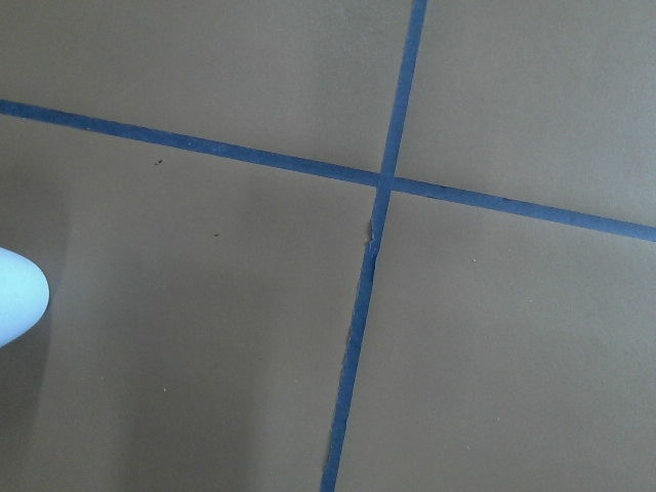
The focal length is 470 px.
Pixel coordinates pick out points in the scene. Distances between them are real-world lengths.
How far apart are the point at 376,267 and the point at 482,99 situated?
0.144 meters

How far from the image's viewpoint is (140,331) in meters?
0.328

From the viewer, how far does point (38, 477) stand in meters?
0.321

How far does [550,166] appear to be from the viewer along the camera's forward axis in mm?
345

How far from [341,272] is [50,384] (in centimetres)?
21.4

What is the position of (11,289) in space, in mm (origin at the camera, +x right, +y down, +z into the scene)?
(-189, 27, 281)

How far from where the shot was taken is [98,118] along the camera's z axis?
0.332 meters

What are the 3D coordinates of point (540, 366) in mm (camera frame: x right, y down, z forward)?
(151, 87, 339)

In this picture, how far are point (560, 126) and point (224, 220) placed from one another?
0.828 ft

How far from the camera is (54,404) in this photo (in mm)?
323

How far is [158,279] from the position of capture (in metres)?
0.330

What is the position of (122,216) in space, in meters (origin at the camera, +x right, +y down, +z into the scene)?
(-0.144, -0.019, 0.330)

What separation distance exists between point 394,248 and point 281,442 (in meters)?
0.156

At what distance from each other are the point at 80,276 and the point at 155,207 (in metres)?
0.070

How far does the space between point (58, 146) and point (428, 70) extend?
0.878 ft

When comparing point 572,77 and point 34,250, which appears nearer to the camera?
point 34,250

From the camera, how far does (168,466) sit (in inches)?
12.80

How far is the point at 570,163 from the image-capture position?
1.134 feet

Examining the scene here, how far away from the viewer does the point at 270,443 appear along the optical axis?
32.9cm
